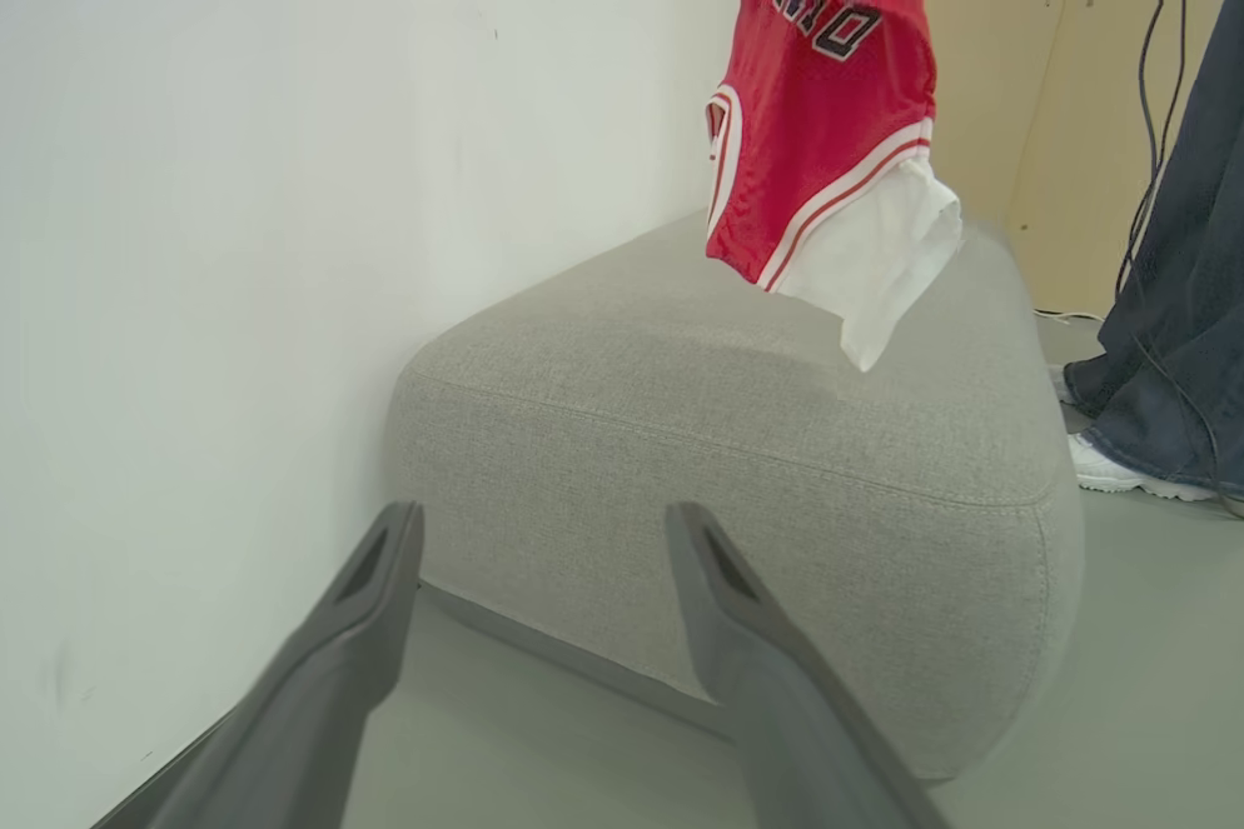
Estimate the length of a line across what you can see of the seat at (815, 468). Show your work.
True size ≈ 51.5 cm
Endpoints: (412, 360), (1082, 540)
Apparent size = sqrt((1082 - 412)^2 + (540 - 360)^2) = 694 px
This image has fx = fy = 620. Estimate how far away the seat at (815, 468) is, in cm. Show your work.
Depth = focal length * true size / apparent size = 620 * 51.5 / 694 = 46.0 cm
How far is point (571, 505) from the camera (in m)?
0.48
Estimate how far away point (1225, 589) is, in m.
0.70
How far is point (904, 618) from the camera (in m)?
0.38
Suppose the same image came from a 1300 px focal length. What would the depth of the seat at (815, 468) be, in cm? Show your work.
Depth = focal length * true size / apparent size = 1300 * 51.5 / 694 = 96.5 cm
